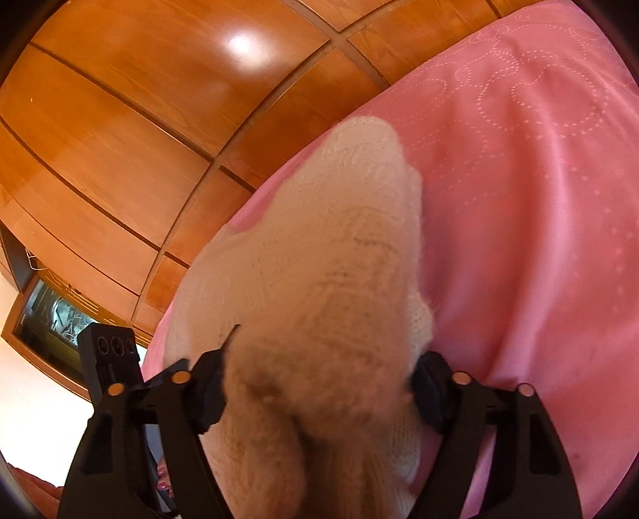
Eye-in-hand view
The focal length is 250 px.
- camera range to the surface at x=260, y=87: 39 centimetres
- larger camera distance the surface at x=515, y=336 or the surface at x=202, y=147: the surface at x=202, y=147
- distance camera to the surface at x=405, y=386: 9 centimetres
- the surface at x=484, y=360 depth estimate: 8 centimetres
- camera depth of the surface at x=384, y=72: 37 centimetres
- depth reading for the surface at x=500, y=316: 9 centimetres
